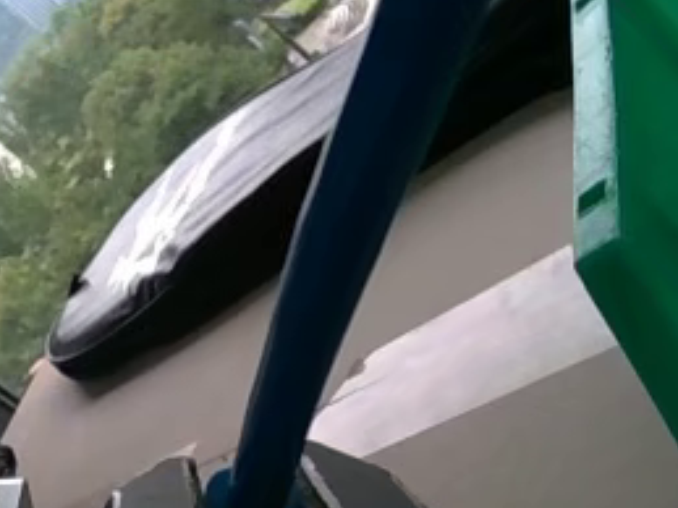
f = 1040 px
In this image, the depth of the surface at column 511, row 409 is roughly 31.7 centimetres.
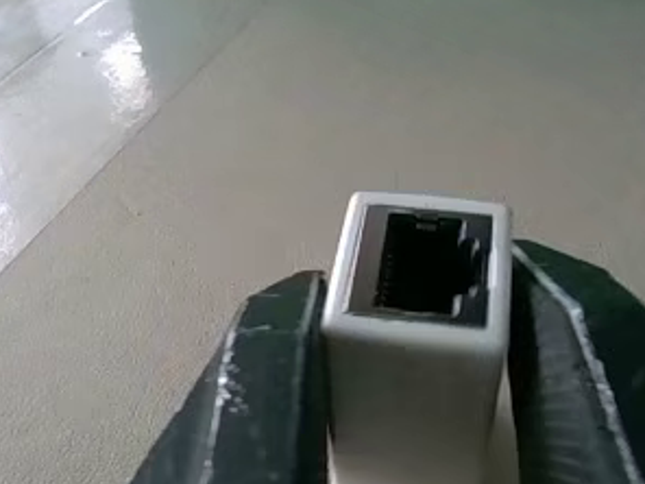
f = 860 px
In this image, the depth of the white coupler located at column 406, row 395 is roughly 9.4 centimetres.
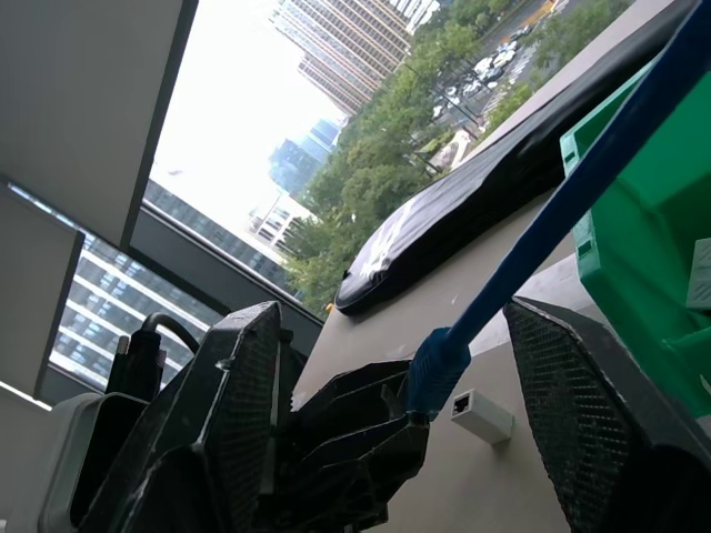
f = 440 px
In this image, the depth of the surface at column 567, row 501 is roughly 7.7 centimetres.
